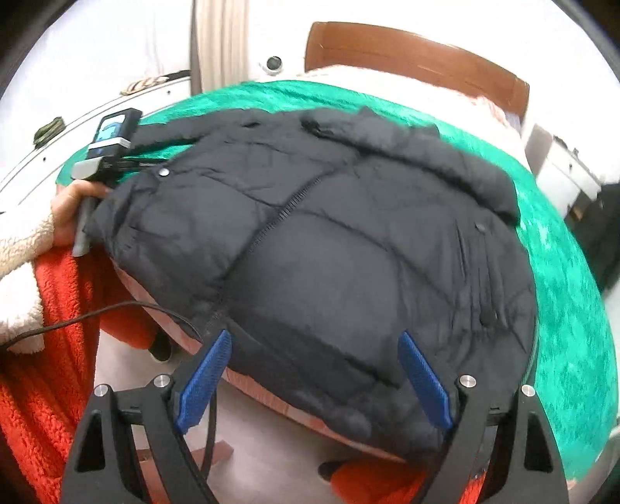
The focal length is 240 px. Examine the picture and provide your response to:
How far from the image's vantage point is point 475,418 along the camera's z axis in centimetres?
4.9

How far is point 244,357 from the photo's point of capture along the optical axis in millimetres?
146

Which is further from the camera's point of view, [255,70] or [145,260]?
[255,70]

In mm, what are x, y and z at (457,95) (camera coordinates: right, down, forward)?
(1027, -1182, 1132)

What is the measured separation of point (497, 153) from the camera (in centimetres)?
71.6

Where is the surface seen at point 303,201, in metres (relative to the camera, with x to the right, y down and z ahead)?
(-0.007, -0.056, 0.212)

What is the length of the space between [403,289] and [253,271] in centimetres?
10.9

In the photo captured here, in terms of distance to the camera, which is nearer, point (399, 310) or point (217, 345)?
point (217, 345)

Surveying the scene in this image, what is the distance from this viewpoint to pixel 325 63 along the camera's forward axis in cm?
147.9

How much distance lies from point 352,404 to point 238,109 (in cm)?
55.6

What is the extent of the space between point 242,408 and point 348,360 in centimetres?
61.2

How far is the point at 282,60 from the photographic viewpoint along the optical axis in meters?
1.621

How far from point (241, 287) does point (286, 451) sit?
611 millimetres

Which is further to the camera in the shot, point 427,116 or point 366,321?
point 427,116

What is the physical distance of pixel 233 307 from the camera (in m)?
0.160

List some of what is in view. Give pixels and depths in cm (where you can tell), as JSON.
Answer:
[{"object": "jacket hem", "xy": [348, 399], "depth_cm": 13.3}, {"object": "headboard", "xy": [418, 58]}]

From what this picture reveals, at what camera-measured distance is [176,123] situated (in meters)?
0.426

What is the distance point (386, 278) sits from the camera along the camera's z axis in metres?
0.163
